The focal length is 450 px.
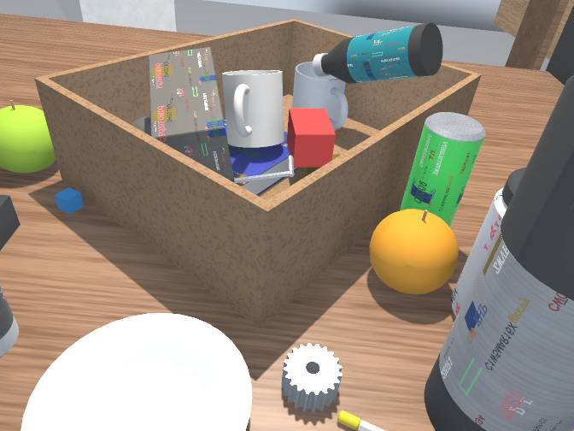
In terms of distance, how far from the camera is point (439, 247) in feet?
1.197

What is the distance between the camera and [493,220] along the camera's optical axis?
1.068 ft

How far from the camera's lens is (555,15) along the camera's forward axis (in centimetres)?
195.6

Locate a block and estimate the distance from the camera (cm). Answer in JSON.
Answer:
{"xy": [310, 137], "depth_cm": 49.0}

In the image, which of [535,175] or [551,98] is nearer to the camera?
[535,175]

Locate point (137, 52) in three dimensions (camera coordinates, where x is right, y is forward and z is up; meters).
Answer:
(-0.287, 0.862, 0.313)

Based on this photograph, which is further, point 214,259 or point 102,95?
point 102,95

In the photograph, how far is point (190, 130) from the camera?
1.234ft

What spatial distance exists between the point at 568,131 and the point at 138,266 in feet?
1.145

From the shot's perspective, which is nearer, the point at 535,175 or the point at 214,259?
the point at 535,175

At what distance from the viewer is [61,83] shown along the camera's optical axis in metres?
0.446

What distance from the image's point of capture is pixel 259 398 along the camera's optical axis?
1.037 ft

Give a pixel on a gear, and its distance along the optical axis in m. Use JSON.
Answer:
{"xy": [307, 384], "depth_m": 0.303}

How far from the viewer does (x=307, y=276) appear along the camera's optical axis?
1.294ft

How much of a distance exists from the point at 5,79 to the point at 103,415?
0.633 metres

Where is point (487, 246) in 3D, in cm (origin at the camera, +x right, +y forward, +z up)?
(15.1, 33.3, -2.4)

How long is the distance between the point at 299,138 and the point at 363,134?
7.59 inches

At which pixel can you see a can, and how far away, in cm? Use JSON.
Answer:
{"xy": [443, 164], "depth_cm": 39.0}

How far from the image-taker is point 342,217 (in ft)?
1.306

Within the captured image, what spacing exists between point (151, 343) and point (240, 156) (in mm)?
252

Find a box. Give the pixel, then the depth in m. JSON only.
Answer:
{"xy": [189, 108], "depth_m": 0.393}
